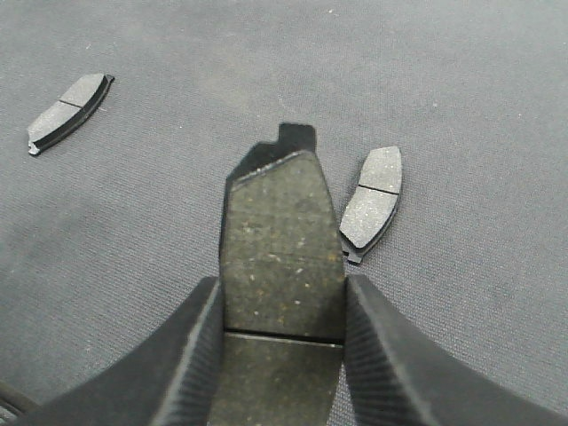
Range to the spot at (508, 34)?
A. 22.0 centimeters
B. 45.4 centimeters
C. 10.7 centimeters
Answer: B
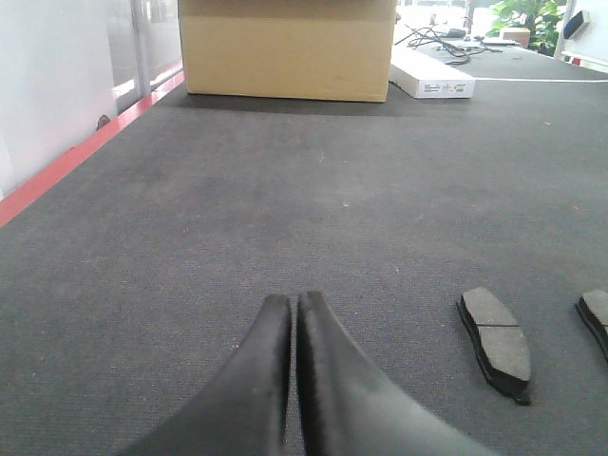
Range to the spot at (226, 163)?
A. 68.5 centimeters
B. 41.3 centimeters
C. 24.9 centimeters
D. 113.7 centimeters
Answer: A
